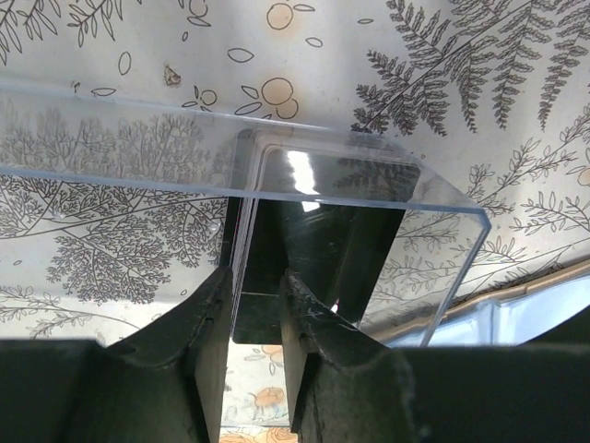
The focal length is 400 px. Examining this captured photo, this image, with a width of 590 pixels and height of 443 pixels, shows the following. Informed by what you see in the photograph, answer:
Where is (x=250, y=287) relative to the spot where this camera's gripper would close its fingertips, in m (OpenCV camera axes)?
(-0.002, 0.005, 0.004)

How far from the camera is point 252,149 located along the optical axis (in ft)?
0.420

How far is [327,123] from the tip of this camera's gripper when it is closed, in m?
0.064

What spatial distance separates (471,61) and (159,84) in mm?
113

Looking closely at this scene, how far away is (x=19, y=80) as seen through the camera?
12.2 cm

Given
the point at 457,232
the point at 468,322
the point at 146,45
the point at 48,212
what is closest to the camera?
the point at 146,45

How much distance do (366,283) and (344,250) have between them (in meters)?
0.020

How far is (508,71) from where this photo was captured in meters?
0.156

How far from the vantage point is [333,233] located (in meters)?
0.147

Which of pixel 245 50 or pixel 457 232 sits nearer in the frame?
pixel 245 50

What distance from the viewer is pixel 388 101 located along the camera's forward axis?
0.152m

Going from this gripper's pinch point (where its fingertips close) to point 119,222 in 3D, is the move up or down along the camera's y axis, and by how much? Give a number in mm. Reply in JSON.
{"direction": "up", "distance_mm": 20}

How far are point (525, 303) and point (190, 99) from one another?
0.194 meters

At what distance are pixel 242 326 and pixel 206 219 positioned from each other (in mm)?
46

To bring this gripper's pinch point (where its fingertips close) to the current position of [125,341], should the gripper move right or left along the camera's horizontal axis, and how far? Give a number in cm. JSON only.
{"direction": "left", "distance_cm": 1.8}

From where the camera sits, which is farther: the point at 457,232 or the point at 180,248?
the point at 457,232

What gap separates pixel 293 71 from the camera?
0.140 m

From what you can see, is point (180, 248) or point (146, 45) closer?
point (146, 45)

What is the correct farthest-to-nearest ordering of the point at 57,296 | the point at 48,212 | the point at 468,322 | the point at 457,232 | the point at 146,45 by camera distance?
the point at 468,322
the point at 457,232
the point at 57,296
the point at 48,212
the point at 146,45

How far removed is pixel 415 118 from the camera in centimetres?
15.9

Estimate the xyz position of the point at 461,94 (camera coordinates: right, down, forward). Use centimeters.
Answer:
(6.3, -4.8, 15.7)

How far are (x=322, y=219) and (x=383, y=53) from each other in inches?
2.44

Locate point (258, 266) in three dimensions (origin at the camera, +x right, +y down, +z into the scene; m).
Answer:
(-0.014, 0.017, 0.149)

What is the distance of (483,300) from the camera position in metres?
0.218

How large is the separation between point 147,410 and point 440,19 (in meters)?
0.149

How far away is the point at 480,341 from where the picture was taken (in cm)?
22.7

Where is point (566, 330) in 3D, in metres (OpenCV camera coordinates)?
(0.076, 0.031, 0.118)
